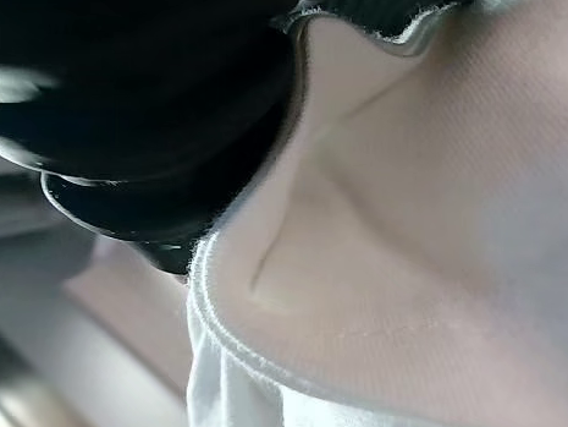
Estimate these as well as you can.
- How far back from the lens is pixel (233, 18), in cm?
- 5.4 cm
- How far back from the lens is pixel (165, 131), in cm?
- 5.6 cm
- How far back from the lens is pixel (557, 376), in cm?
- 5.9 cm
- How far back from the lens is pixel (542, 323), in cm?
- 6.3 cm
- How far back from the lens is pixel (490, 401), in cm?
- 5.9 cm
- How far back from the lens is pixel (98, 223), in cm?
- 6.6 cm
